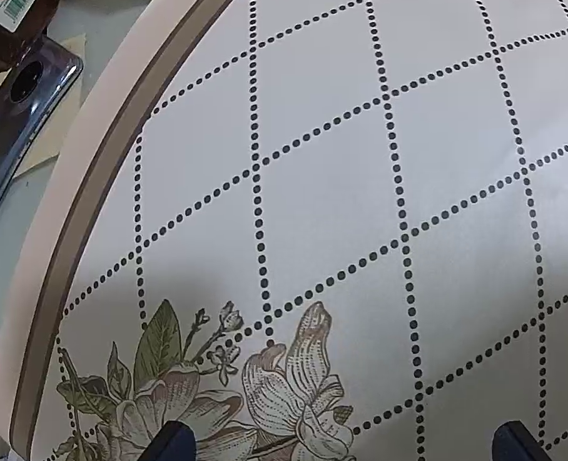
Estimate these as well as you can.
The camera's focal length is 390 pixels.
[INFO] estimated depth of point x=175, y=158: 6.8 inches
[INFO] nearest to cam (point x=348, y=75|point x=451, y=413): point x=451, y=413
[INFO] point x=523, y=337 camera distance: 5.2 inches
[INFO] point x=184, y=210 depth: 6.6 inches
